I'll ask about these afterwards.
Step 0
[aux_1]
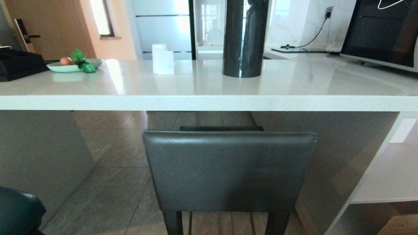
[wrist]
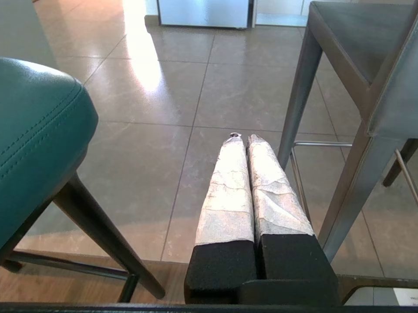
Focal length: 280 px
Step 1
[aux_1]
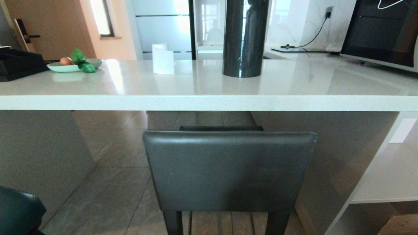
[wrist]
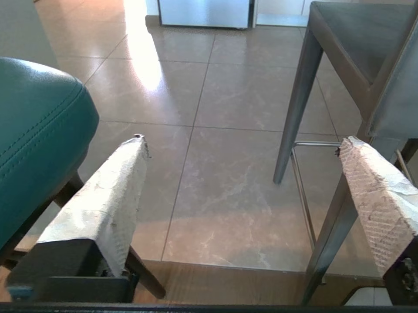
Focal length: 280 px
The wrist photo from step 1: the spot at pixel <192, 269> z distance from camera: 29.5 inches
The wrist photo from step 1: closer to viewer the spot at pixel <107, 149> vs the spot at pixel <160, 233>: the spot at pixel <160, 233>
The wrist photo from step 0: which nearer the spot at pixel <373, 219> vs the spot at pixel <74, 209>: the spot at pixel <74, 209>
